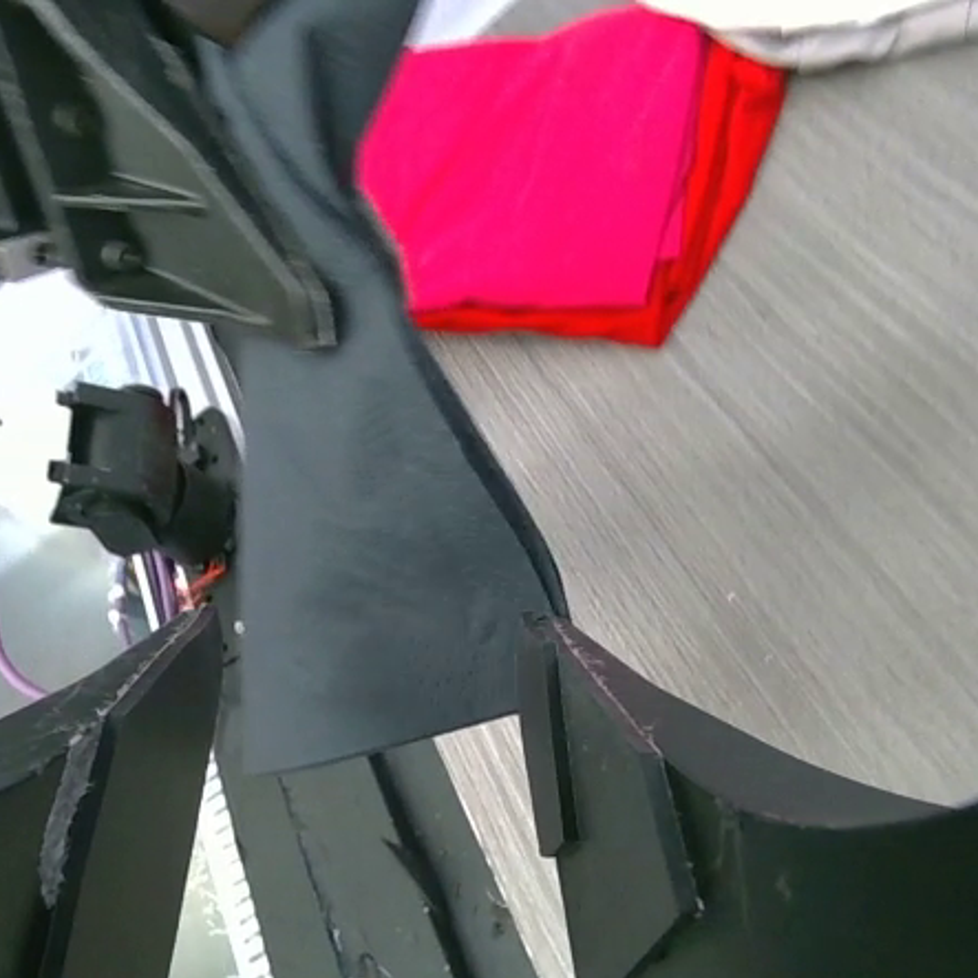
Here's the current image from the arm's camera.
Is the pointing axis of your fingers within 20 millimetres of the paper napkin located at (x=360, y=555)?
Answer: Yes.
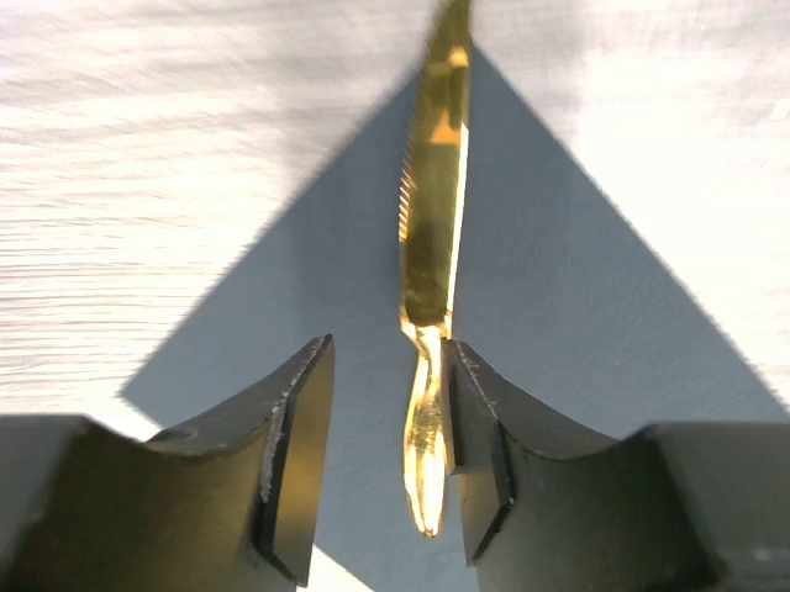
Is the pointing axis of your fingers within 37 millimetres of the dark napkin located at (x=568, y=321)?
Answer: No.
